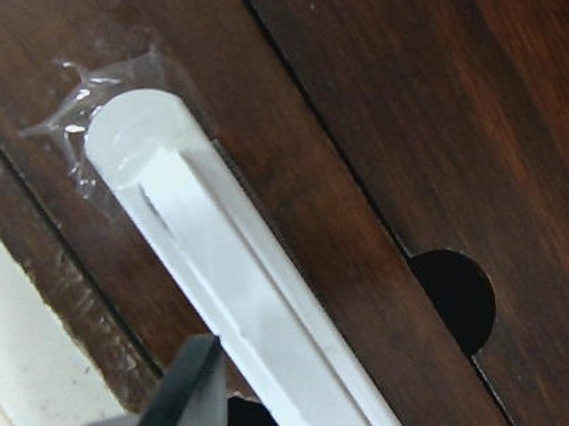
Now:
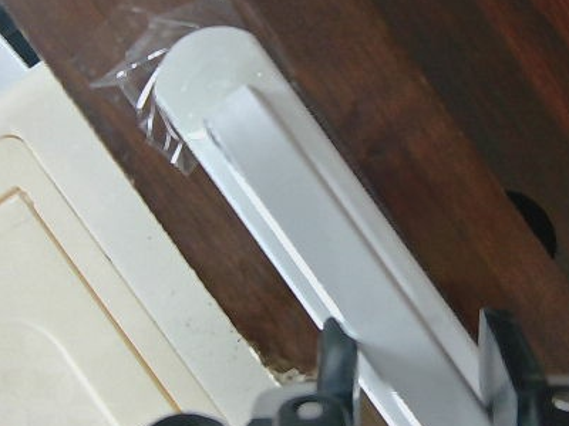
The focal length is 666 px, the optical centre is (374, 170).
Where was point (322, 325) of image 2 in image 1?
moved
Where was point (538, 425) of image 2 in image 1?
on the gripper
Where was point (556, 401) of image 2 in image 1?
on the gripper
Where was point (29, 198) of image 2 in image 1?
out of view
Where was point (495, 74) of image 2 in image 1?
[445, 113]
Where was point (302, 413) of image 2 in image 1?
on the gripper
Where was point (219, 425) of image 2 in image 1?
on the gripper
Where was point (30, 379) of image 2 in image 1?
out of view
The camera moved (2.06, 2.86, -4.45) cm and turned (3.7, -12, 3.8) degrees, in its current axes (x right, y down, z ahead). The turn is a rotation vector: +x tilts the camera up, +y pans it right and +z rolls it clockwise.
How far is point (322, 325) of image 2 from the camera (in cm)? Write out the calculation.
Match in image 1: it moved, so can't triangulate
Depth ≈ 15.0 cm
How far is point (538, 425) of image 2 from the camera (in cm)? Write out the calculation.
Match in image 1: it moves with the camera, so can't triangulate
Depth ≈ 10.4 cm
